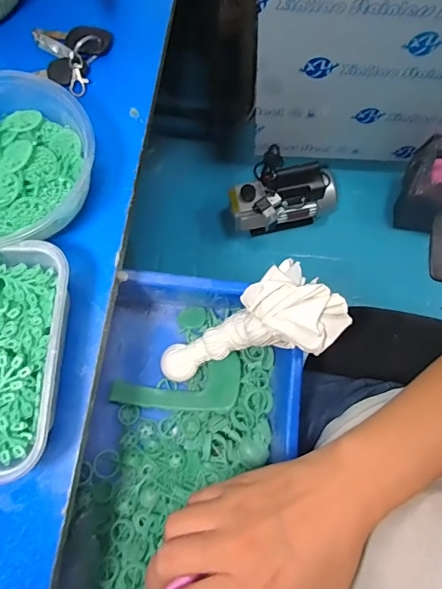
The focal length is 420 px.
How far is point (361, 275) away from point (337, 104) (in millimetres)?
440

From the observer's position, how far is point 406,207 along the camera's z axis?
39.97 inches

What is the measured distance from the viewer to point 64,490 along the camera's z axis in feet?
0.988

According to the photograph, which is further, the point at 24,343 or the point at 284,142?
the point at 284,142

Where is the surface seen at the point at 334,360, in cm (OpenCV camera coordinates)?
(15.4, 8.6, 55.6)

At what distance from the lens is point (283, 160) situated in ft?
3.810

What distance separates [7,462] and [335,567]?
0.655ft

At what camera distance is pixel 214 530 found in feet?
0.848

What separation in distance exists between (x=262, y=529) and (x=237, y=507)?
0.021 metres

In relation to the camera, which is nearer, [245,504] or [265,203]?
[245,504]

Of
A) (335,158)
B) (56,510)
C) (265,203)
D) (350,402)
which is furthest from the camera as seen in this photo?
(335,158)

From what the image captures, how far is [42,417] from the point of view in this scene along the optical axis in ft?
0.877

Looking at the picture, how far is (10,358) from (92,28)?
306 mm

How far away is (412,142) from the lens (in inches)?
38.92

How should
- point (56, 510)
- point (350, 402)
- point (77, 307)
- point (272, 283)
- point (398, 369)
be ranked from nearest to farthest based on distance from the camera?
point (56, 510) < point (77, 307) < point (272, 283) < point (350, 402) < point (398, 369)

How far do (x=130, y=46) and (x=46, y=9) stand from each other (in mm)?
94

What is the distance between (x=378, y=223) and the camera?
1.096 meters

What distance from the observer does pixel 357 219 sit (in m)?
1.109

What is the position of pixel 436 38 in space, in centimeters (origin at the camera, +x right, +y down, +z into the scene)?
(39.2, -46.6, 69.9)

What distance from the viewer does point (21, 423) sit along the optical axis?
0.892 ft

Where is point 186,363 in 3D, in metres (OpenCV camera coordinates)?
(-0.033, 0.069, 0.442)

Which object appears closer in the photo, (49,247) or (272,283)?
(49,247)

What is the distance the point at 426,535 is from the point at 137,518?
0.271 m
